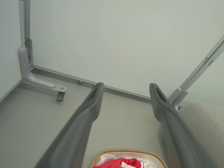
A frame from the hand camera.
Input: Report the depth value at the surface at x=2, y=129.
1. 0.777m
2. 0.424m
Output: 2
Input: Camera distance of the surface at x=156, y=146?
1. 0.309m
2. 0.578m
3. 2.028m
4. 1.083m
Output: 2
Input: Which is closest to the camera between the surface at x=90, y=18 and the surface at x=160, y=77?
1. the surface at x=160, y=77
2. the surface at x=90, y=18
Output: 2
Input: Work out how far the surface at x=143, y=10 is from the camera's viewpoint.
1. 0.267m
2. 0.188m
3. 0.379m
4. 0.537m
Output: 4
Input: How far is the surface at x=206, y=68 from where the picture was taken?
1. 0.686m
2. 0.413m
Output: 1
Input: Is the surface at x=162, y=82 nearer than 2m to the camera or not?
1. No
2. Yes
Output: 2
